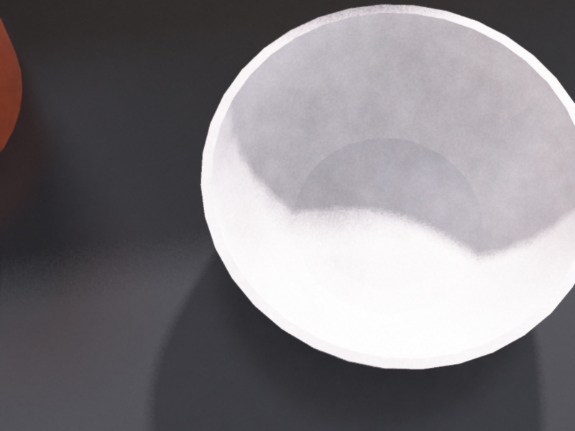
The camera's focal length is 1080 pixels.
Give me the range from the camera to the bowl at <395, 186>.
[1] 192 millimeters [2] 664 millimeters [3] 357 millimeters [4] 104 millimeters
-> 3
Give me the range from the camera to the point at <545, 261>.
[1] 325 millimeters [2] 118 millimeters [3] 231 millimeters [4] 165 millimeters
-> 1
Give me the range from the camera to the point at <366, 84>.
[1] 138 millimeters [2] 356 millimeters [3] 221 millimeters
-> 2
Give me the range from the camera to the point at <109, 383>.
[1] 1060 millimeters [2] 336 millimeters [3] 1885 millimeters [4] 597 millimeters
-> 2
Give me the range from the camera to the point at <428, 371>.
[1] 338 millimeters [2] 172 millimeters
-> 1
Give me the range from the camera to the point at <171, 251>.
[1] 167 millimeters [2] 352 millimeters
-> 2
